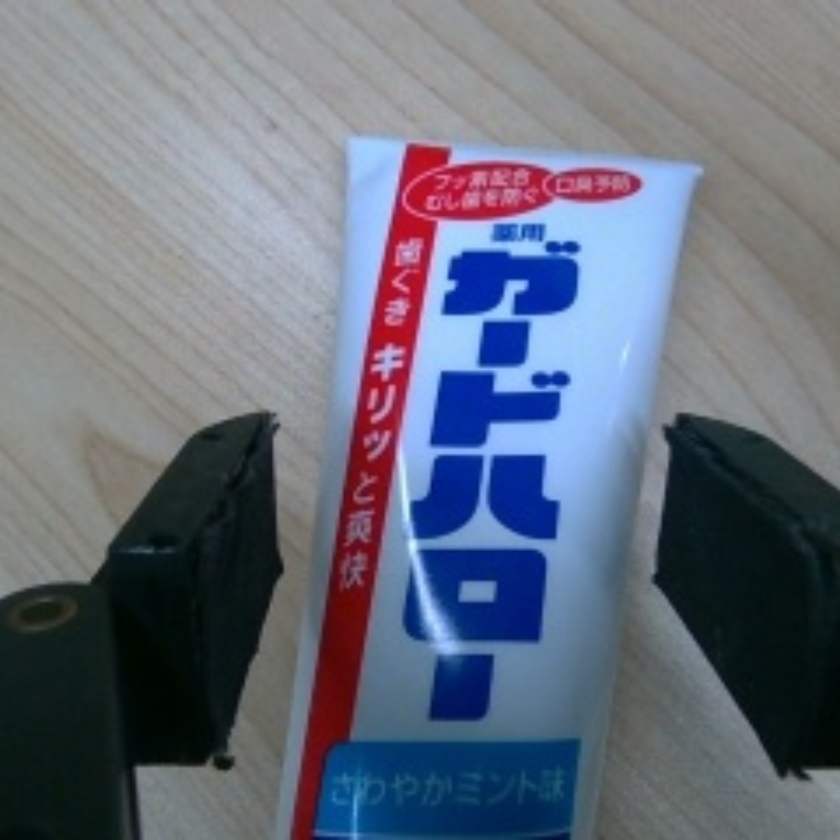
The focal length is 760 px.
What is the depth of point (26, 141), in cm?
14.9
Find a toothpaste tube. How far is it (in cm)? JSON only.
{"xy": [512, 253], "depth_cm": 11.6}
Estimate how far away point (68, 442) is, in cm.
13.6
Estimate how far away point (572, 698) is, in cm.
9.4
